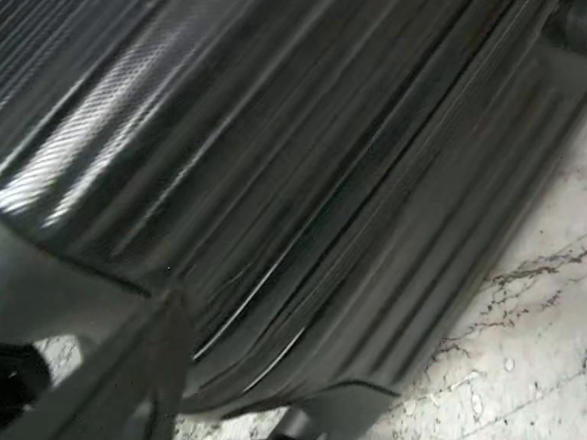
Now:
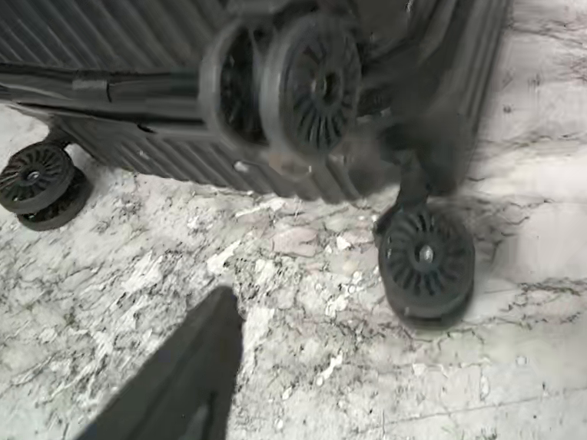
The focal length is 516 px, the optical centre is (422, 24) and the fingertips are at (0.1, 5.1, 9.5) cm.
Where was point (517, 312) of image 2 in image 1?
[497, 310]
